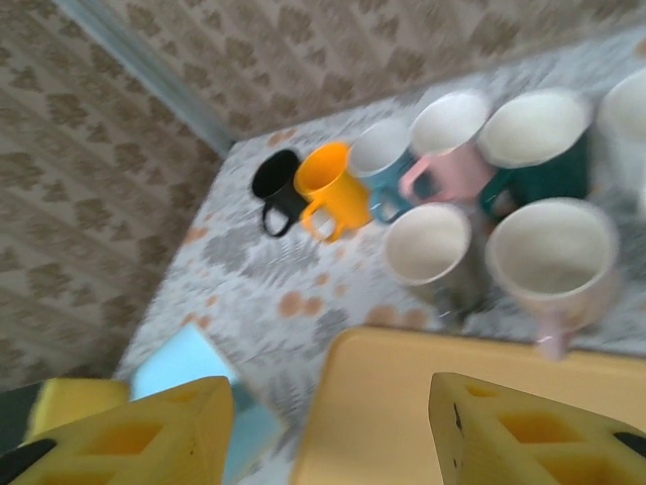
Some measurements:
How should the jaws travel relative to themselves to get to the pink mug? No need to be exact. Right: 13 cm / up: 0 cm / forward: 37 cm
